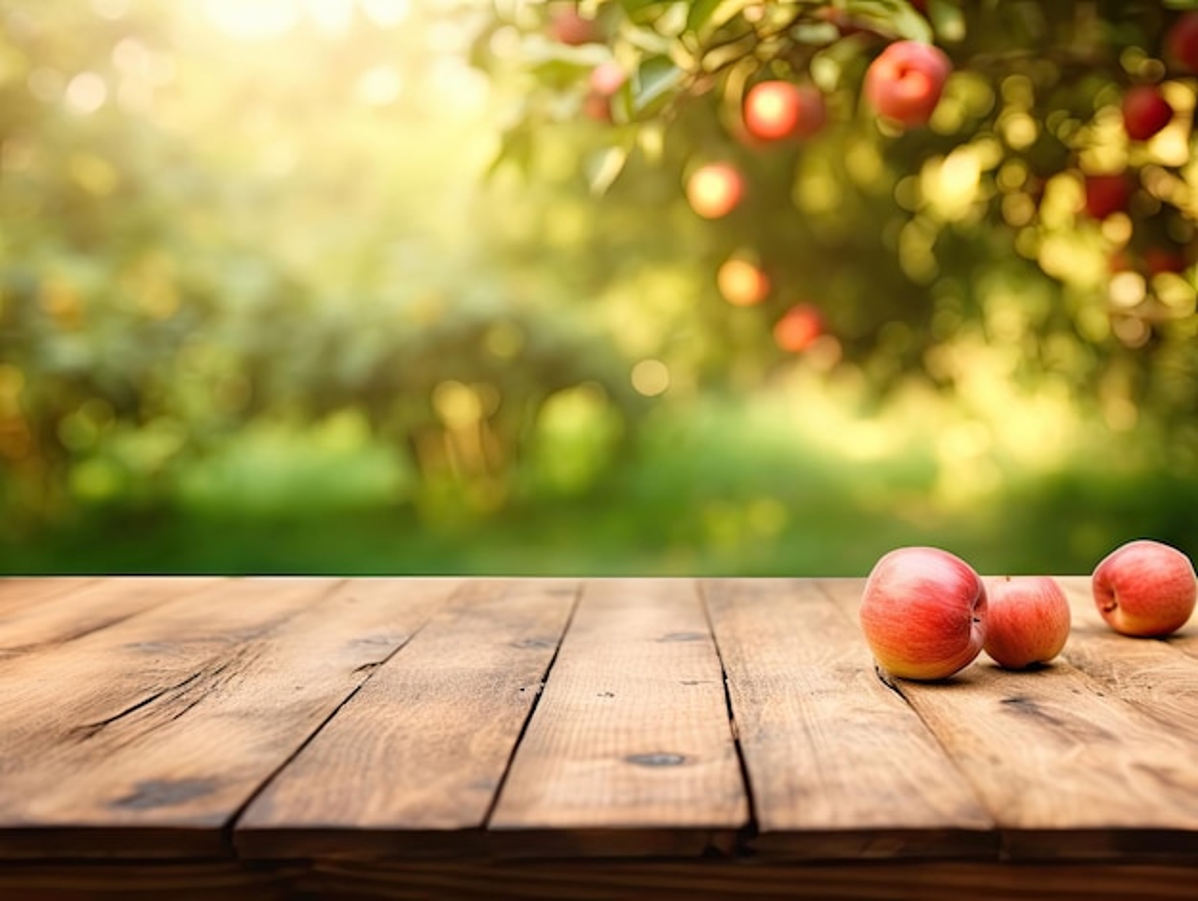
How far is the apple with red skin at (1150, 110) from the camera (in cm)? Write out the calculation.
Edges: (1147, 85), (1147, 140)
True size ≈ 9.1 cm
Size in the image = 140 - 85 = 55 px
Focal length ≈ 1430 px
Depth = focal length * true size / size in the image = 1430 * 9.1 / 55 = 236.6 cm
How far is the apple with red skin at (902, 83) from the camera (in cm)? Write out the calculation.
Edges: (925, 42), (886, 120)
True size ≈ 12.8 cm
Size in the image = sqrt((925 - 886)^2 + (120 - 42)^2) = 87 px
Depth = focal length * true size / size in the image = 1430 * 12.8 / 87 = 210.4 cm
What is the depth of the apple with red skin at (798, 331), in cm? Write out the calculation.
Edges: (816, 309), (781, 347)
True size ≈ 11.0 cm
Size in the image = sqrt((816 - 781)^2 + (347 - 309)^2) = 52 px
Depth = focal length * true size / size in the image = 1430 * 11.0 / 52 = 302.5 cm
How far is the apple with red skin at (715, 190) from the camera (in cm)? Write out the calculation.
Edges: (686, 189), (744, 189)
True size ≈ 10.3 cm
Size in the image = 744 - 686 = 58 px
Depth = focal length * true size / size in the image = 1430 * 10.3 / 58 = 253.9 cm
